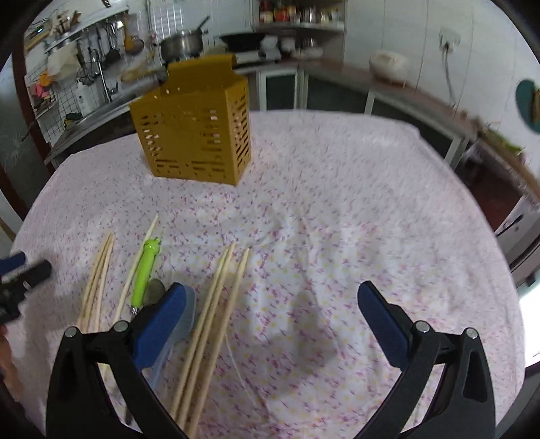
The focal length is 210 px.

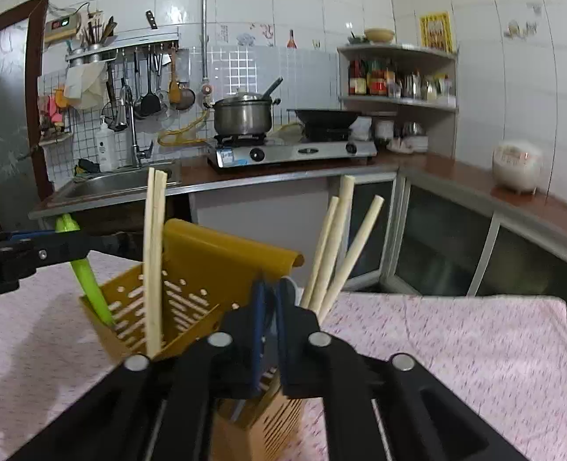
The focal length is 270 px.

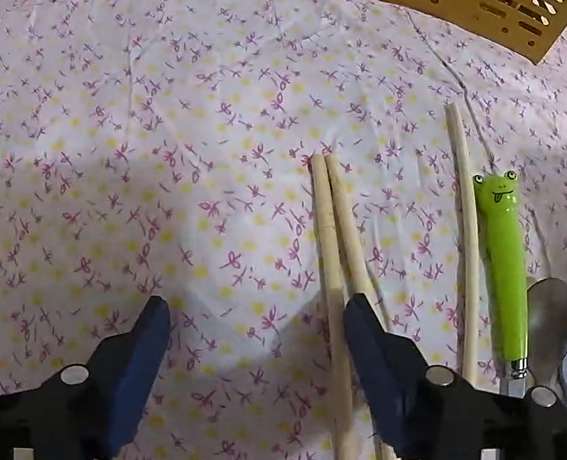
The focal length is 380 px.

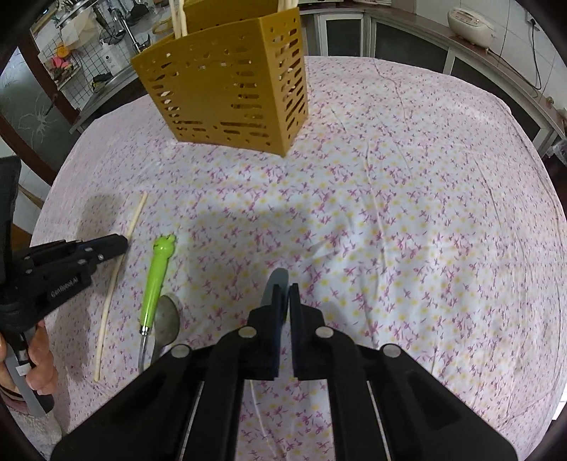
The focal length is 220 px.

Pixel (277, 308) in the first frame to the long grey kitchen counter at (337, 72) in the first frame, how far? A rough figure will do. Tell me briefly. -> About 1.21 m, straight-line.
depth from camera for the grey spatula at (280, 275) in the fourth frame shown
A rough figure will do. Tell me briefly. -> Close to 0.13 m.
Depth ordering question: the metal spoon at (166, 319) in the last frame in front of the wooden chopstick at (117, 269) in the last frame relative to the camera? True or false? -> true
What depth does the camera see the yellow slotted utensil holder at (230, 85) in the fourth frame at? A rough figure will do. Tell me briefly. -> It's about 0.14 m away.
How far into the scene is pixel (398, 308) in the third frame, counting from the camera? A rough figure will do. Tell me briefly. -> Maybe 0.13 m.
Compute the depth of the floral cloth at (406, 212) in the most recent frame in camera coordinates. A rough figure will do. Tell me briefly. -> It's about 0.16 m away.
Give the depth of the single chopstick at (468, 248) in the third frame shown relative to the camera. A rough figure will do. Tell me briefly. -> It's roughly 0.14 m from the lens.
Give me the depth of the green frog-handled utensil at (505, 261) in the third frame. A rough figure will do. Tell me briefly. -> Estimated at 0.14 m.
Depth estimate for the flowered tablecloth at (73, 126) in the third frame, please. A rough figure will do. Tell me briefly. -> 0.14 m or so.
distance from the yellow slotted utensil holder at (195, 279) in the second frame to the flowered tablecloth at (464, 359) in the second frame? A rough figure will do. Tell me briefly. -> ~0.30 m
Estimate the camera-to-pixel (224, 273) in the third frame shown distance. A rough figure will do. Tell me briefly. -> Looks like 0.13 m.
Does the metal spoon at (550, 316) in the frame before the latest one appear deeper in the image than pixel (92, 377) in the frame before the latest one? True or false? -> true
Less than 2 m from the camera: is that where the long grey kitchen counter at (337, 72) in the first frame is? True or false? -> true
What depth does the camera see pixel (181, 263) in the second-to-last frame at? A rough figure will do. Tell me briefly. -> It's about 0.13 m away.
